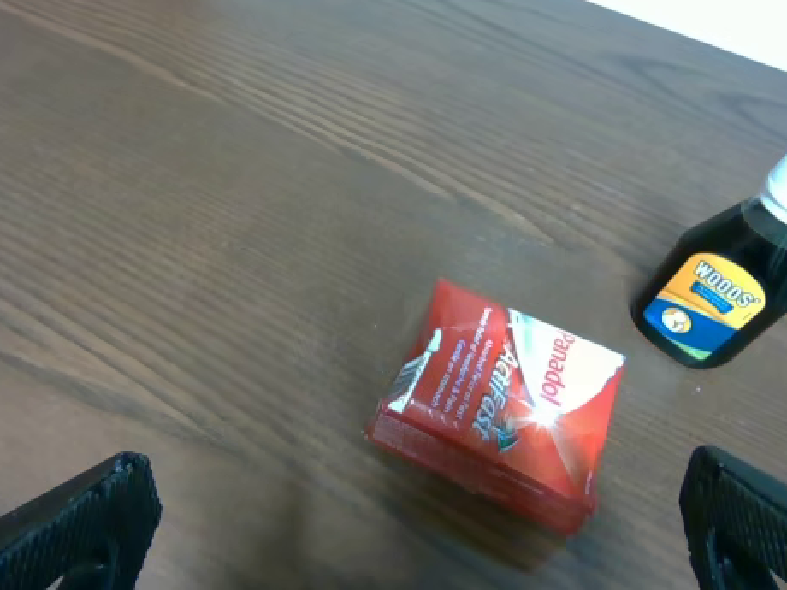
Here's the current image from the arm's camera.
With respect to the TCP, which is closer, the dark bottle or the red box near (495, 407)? the red box
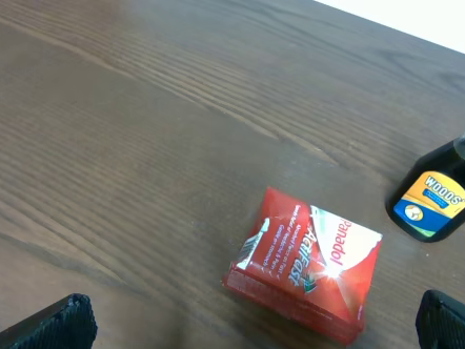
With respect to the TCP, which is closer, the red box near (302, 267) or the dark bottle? the red box
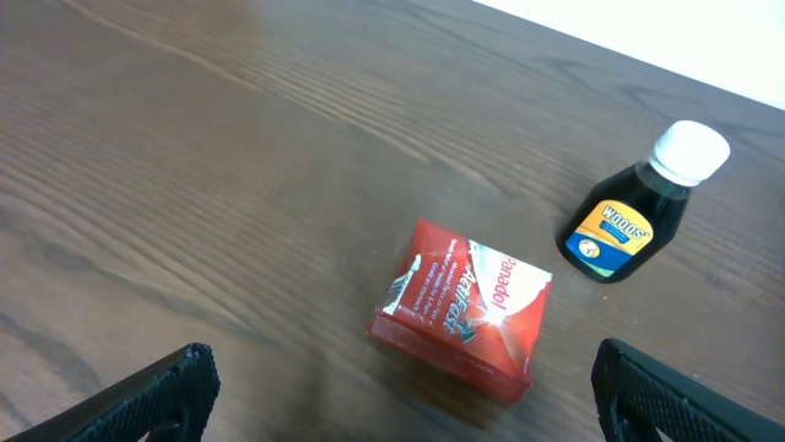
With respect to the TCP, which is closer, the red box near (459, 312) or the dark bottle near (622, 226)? the red box
